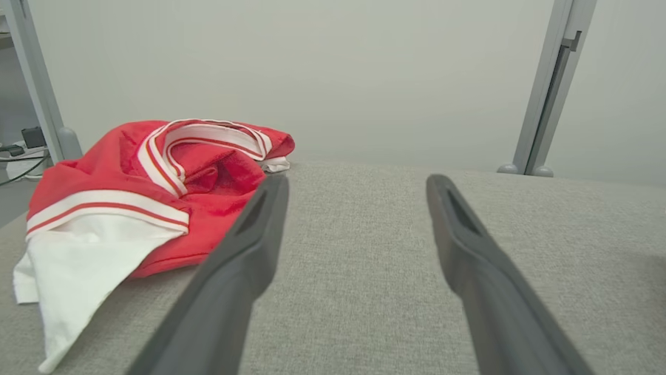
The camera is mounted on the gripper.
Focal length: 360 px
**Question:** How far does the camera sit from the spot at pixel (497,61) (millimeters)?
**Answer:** 598 mm, roughly.

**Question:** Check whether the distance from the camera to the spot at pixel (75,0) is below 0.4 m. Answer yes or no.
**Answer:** No

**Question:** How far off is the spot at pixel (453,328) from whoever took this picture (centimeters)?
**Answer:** It's 22.5 cm away.

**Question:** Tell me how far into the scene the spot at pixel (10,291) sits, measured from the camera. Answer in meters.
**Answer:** Its depth is about 0.274 m.

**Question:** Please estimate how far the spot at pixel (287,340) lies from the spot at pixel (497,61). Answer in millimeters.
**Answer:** Looks like 579 mm.

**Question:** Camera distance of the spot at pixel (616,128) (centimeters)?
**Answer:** 61.8 cm, roughly.

